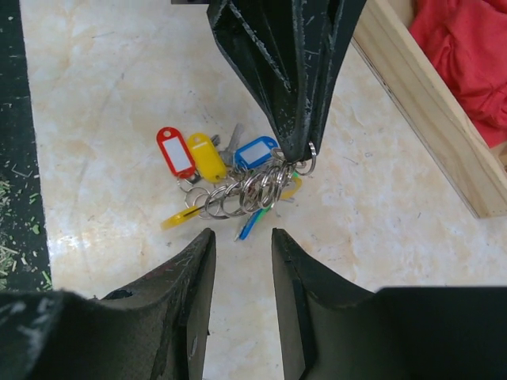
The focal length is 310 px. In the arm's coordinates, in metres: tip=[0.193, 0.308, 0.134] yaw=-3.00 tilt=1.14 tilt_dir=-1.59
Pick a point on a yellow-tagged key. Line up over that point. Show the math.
Yellow-tagged key: at (210, 165)
Going straight down, the gripper lands at: (196, 249)
Offset right in the image ~ 0.006 m
Offset up in the image ~ 0.071 m
Image right, in the arm's axes = (cos(yaw), sin(yaw)) = (cos(-3.00), sin(-3.00)) = (-0.990, -0.141)
Image up, in the arm's axes = (-sin(yaw), cos(yaw)) = (0.141, -0.990)
Move = offset right * image right + offset up * image up = 0.006 * (-0.990, -0.141) + 0.071 * (0.141, -0.990) = (0.004, -0.071) m
Goal = tip + move = (0.193, 0.308) + (0.004, -0.071) = (0.197, 0.237) m
Distance to move = sqrt(0.004**2 + (-0.071)**2) = 0.071 m
Lined up already (within 0.02 m)? 0.071 >= 0.02, so no
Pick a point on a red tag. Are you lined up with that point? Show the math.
Red tag: at (173, 146)
Going straight down, the gripper lands at: (196, 249)
Offset right in the image ~ -0.025 m
Offset up in the image ~ 0.087 m
Image right, in the arm's axes = (cos(yaw), sin(yaw)) = (cos(-3.00), sin(-3.00)) = (-0.990, -0.141)
Image up, in the arm's axes = (-sin(yaw), cos(yaw)) = (0.141, -0.990)
Move = offset right * image right + offset up * image up = -0.025 * (-0.990, -0.141) + 0.087 * (0.141, -0.990) = (0.037, -0.083) m
Goal = tip + move = (0.193, 0.308) + (0.037, -0.083) = (0.230, 0.225) m
Distance to move = sqrt(0.037**2 + (-0.083)**2) = 0.091 m
Lined up (within 0.02 m)? 0.091 >= 0.02, so no
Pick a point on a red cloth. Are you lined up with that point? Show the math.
Red cloth: at (460, 33)
Going straight down, the gripper lands at: (196, 249)
Offset right in the image ~ 0.256 m
Offset up in the image ~ 0.231 m
Image right, in the arm's axes = (cos(yaw), sin(yaw)) = (cos(-3.00), sin(-3.00)) = (-0.990, -0.141)
Image up, in the arm's axes = (-sin(yaw), cos(yaw)) = (0.141, -0.990)
Move = offset right * image right + offset up * image up = 0.256 * (-0.990, -0.141) + 0.231 * (0.141, -0.990) = (-0.221, -0.265) m
Goal = tip + move = (0.193, 0.308) + (-0.221, -0.265) = (-0.028, 0.043) m
Distance to move = sqrt((-0.221)**2 + (-0.265)**2) = 0.345 m
Lined up (within 0.02 m)? 0.345 >= 0.02, so no
